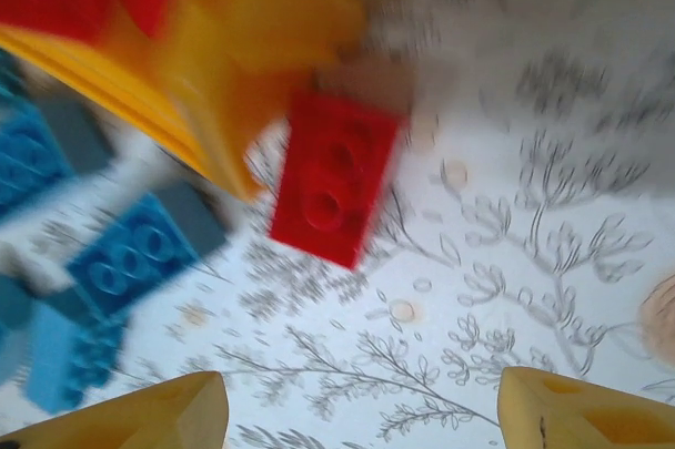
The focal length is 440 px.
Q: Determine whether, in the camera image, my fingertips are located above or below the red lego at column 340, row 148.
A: below
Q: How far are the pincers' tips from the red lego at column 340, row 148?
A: 0.068m
